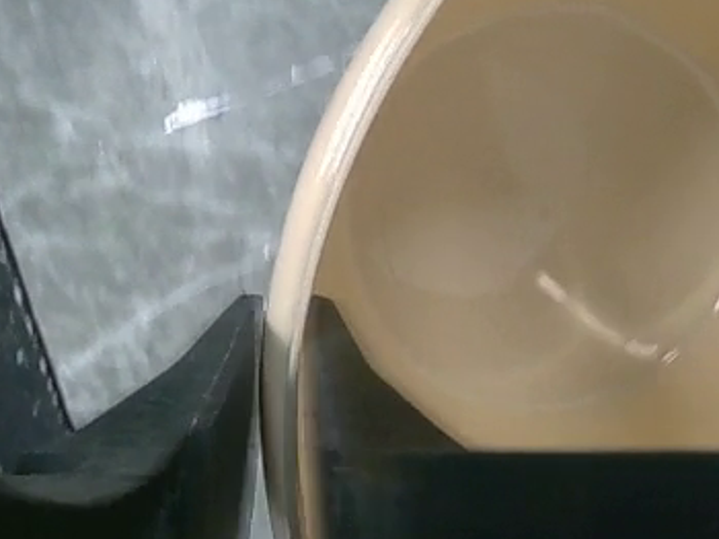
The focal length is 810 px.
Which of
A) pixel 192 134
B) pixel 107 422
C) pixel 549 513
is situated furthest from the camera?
pixel 192 134

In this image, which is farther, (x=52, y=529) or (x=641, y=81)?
(x=641, y=81)

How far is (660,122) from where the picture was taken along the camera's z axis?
0.686 ft

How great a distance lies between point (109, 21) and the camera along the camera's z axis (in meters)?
0.394

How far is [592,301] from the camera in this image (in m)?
0.223

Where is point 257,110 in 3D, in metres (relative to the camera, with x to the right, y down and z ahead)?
(-0.050, -0.079, 0.393)

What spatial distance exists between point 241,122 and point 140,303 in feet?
0.346

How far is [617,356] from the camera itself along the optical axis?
0.733ft

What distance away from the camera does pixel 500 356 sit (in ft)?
0.714

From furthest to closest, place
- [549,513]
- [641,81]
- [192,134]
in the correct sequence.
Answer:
[192,134]
[641,81]
[549,513]

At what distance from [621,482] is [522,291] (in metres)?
0.188

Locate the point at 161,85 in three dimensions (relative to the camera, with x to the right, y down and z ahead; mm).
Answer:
(-100, -92, 396)

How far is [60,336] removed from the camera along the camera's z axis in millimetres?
414

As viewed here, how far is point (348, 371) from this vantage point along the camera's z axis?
4.19 inches

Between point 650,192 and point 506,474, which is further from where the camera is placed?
point 650,192

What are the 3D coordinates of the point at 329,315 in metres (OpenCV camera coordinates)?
(-0.005, 0.007, 0.133)

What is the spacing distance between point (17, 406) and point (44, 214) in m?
0.102

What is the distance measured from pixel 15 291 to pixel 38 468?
365 mm

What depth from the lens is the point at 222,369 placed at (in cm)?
10.7

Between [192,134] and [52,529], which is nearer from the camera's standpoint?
[52,529]

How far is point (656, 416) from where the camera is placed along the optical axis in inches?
8.62

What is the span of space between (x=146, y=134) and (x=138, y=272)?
0.070 m

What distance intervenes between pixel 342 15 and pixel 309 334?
28.8 cm
